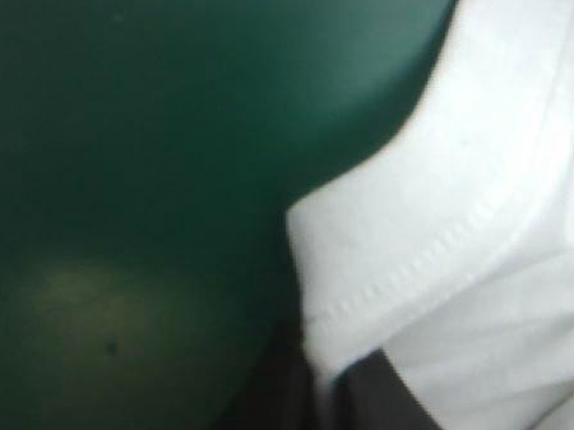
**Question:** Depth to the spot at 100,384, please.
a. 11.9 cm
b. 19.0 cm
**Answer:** a.

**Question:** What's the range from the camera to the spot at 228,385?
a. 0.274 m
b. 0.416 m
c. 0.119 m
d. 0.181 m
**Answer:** c.

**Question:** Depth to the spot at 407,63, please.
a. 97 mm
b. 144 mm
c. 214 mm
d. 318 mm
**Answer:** a.

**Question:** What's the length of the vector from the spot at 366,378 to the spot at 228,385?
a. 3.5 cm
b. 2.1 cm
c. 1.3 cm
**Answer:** a.

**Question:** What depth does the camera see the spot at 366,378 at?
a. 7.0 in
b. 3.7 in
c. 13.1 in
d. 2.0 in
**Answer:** b.

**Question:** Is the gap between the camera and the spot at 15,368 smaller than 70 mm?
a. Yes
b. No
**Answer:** b.

